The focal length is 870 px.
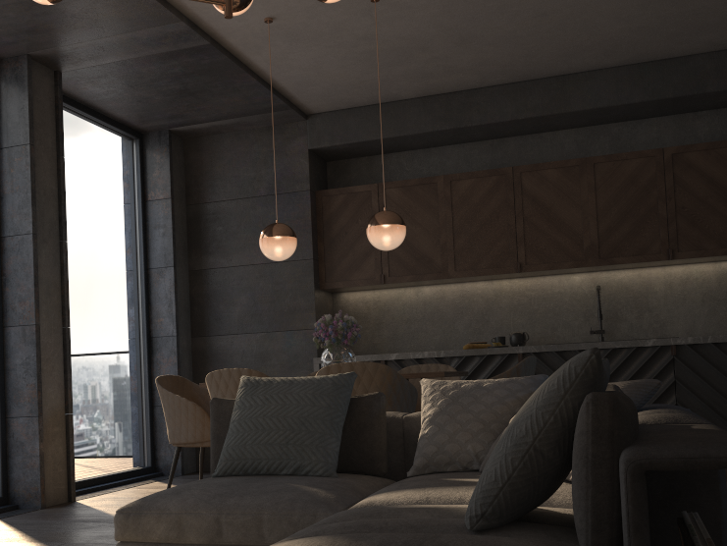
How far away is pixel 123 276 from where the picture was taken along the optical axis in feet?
23.6

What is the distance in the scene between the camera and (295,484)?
3.02 meters

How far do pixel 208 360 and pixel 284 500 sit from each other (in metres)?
4.93

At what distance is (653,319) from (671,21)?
229 centimetres

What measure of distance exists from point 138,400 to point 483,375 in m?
2.90

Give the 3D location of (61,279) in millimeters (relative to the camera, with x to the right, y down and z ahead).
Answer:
(-2096, 41, 5917)

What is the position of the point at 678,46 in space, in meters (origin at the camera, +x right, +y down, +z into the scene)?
(2.27, -1.62, 6.60)

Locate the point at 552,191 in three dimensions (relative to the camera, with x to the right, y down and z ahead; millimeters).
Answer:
(1502, -635, 7092)

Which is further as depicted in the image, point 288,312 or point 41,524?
point 288,312

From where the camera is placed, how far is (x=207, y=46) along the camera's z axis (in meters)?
5.87

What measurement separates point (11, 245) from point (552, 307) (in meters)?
4.28

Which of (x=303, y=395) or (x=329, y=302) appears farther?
(x=329, y=302)

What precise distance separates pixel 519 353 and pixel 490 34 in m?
2.35

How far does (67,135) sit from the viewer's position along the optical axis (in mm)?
6629

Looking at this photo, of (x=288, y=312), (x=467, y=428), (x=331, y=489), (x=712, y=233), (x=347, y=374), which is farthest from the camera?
(x=288, y=312)

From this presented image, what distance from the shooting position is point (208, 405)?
5665 millimetres

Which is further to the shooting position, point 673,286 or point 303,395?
point 673,286

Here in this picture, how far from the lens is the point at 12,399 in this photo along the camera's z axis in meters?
5.54

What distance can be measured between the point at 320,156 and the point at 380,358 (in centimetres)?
197

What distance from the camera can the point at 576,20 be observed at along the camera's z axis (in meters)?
5.99

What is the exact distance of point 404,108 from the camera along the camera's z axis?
7.37m

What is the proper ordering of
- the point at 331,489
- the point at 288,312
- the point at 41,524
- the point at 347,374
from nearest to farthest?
the point at 331,489 < the point at 347,374 < the point at 41,524 < the point at 288,312

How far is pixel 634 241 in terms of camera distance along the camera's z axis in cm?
688
